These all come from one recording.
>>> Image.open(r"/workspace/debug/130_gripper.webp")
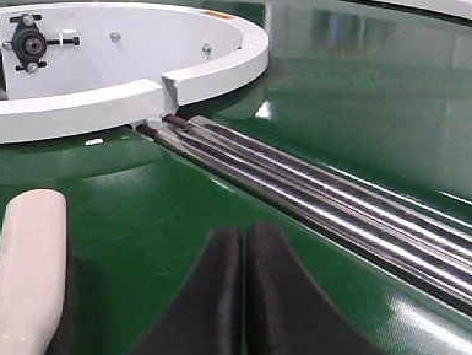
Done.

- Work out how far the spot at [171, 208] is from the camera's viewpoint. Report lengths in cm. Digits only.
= 51.1
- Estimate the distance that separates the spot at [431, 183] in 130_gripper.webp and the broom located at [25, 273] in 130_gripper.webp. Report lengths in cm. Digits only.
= 37.1
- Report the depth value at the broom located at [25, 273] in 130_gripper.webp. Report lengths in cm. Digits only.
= 32.9
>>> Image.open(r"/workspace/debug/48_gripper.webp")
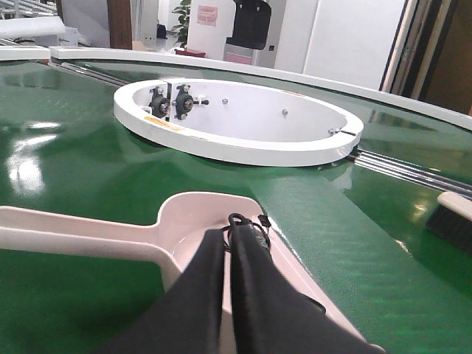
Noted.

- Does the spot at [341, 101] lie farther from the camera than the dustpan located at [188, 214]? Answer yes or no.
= Yes
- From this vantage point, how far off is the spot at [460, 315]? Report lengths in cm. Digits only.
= 36.0
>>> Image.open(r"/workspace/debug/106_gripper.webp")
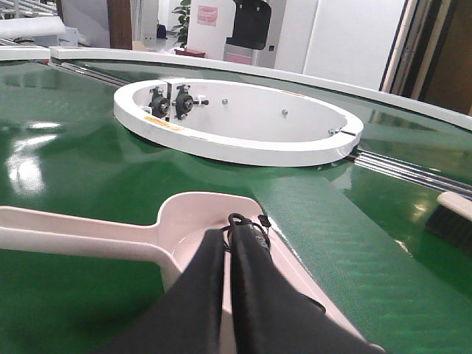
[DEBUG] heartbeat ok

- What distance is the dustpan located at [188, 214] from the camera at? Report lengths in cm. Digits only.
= 40.7
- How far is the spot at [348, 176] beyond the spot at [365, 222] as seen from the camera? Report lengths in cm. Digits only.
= 15.5
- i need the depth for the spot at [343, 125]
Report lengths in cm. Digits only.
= 92.0
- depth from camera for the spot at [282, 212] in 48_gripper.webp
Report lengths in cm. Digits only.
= 50.4
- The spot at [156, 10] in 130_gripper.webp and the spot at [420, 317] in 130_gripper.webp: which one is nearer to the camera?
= spot at [420, 317] in 130_gripper.webp
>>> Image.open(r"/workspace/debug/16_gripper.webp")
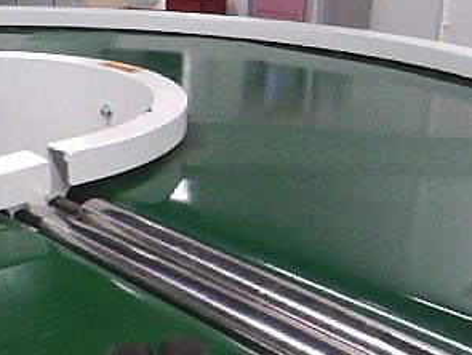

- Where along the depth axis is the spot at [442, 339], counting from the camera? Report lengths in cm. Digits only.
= 50.3
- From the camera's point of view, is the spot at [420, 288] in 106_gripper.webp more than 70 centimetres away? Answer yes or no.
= No
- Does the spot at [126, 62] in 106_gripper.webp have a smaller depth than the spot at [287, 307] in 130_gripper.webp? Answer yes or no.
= No
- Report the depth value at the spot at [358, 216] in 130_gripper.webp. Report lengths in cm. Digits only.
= 50.1
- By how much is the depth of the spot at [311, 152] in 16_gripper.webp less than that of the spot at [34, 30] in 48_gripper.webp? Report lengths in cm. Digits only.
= 77.2
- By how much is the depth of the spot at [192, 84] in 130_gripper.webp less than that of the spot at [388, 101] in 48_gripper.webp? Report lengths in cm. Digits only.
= 76.1
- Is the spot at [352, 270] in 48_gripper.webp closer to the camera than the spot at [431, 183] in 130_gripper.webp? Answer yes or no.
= Yes
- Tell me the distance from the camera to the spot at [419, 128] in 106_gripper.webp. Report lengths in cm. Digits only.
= 114.3
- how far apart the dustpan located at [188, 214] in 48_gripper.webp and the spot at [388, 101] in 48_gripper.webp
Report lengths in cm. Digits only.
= 130.0
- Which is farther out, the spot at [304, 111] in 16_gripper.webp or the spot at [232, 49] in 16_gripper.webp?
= spot at [232, 49] in 16_gripper.webp
